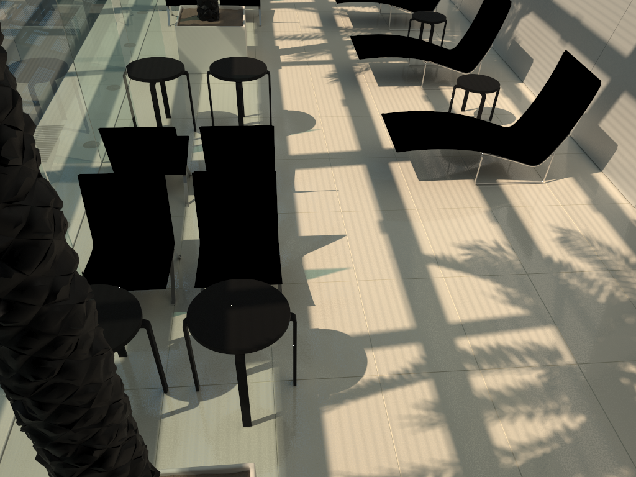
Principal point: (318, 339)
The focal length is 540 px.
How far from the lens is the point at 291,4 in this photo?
10.7 meters

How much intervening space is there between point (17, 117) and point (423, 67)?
9.02 m

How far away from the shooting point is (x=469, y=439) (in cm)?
386

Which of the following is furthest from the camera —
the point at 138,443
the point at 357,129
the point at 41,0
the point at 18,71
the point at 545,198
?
the point at 357,129

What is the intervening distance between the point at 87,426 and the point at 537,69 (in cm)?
880

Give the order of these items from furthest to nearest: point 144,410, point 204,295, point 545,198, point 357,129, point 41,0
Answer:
point 357,129
point 545,198
point 41,0
point 144,410
point 204,295

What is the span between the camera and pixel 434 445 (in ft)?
12.5

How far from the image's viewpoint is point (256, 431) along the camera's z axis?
12.6 feet

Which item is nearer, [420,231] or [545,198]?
[420,231]

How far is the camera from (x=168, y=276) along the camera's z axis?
4482 millimetres

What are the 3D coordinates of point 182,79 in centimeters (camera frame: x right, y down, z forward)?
(-201, -385, 803)

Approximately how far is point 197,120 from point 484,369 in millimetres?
5108

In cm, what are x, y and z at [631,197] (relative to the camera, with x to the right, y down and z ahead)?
(351, -158, 605)

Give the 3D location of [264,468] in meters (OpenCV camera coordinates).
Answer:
(-0.36, 0.87, 3.65)

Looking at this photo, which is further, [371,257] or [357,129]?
[357,129]

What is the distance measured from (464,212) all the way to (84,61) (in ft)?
13.9

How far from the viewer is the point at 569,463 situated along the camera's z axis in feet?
12.3

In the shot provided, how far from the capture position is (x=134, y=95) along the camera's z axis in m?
7.60

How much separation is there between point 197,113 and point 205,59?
4.45ft

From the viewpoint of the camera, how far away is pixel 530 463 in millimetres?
3744

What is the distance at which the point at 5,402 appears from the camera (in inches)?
148

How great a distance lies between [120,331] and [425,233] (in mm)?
3349

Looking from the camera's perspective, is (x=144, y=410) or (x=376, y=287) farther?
(x=376, y=287)
